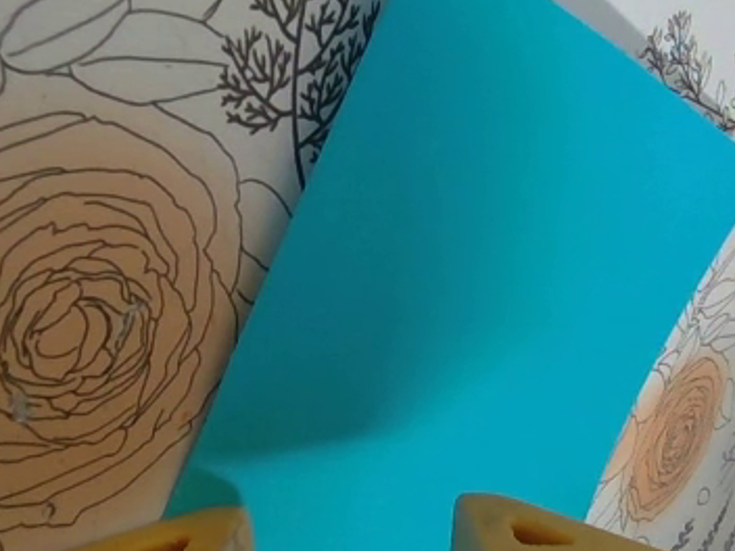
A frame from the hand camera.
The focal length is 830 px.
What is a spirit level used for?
A spirit level is used to check whether a surface is perfectly horizontal or vertical.

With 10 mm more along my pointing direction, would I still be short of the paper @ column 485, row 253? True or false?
True

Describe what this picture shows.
A plain teal sheet or panel lies over a pale surface with line-drawn flowers and leaves, some coloured peach, while two yellowish gripper tips show at the bottom edge.

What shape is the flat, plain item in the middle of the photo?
a flat rectangle

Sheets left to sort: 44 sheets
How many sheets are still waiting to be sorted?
There are 44 sheets left to sort.

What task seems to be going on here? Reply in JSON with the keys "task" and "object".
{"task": "probably reaching for or handling a flat item", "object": "plain teal sheet or panel"}

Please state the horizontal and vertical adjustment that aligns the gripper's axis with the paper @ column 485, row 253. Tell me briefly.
It needs 17 mm right and 25 mm up.

